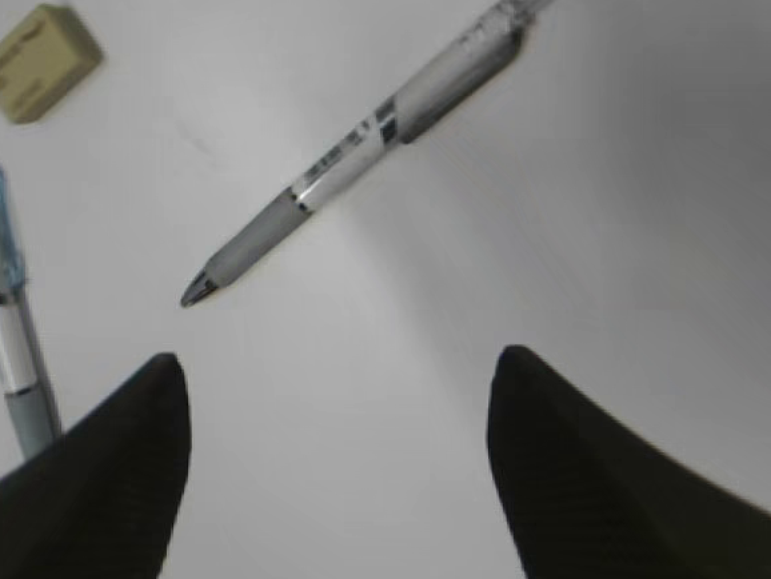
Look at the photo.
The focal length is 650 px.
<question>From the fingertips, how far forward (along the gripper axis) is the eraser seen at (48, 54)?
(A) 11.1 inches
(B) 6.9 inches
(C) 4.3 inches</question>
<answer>C</answer>
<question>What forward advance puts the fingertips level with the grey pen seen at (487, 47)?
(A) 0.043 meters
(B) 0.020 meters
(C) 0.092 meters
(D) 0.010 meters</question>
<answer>C</answer>
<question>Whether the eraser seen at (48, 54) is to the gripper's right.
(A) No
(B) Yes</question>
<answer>A</answer>
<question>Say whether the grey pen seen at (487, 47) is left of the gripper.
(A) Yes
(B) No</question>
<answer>B</answer>
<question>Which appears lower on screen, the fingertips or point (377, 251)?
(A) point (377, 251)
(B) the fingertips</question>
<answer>B</answer>
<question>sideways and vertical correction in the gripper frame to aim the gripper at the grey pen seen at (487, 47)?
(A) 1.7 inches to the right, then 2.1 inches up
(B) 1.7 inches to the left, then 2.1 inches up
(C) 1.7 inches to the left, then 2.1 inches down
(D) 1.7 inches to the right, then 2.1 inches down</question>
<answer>A</answer>
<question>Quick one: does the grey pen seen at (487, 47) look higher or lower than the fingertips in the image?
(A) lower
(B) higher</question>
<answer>B</answer>
